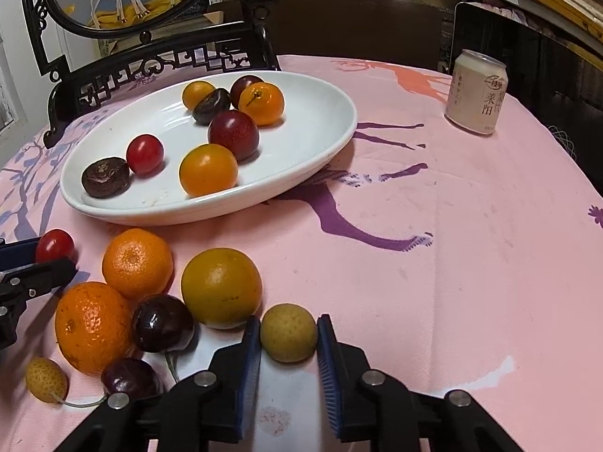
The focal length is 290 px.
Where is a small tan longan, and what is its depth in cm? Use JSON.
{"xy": [288, 331], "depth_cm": 11.0}
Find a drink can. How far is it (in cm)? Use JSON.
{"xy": [475, 91], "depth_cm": 21.9}
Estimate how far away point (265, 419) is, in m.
0.10
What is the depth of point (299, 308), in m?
0.12
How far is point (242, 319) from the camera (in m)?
0.12
